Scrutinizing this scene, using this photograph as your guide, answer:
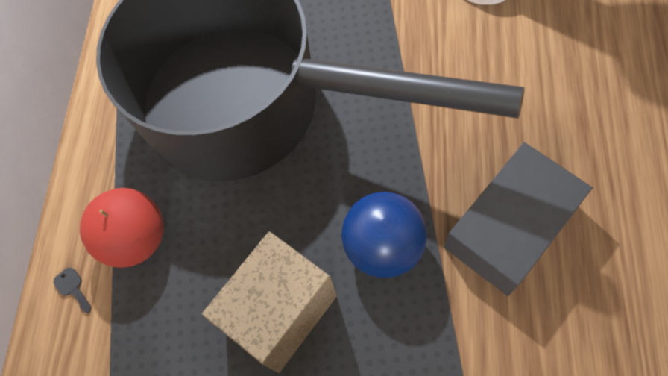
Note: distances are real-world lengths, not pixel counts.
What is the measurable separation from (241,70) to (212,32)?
2.21 inches

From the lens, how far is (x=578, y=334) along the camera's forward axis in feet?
1.496

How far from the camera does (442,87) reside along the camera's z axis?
0.413 metres

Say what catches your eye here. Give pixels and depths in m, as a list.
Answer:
- pot (238, 74): 0.562 m
- ball (384, 235): 0.428 m
- box (516, 218): 0.452 m

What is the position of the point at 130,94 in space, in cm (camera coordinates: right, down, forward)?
(-18.1, -8.3, 52.3)

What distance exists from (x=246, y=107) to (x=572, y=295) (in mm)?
325

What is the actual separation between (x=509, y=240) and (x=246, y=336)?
207 mm

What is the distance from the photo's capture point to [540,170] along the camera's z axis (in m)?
0.465

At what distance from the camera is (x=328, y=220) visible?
1.654 ft

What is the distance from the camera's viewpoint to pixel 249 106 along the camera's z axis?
548 mm

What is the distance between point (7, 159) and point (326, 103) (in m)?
0.671

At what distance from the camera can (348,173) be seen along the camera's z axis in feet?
1.704

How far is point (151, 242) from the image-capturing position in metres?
0.471

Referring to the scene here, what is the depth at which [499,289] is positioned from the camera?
0.471 metres

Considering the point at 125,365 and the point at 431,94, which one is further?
the point at 125,365

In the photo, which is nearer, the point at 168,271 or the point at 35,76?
the point at 168,271

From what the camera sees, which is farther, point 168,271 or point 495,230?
point 168,271

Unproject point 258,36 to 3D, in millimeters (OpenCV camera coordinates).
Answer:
(-74, -149, 577)
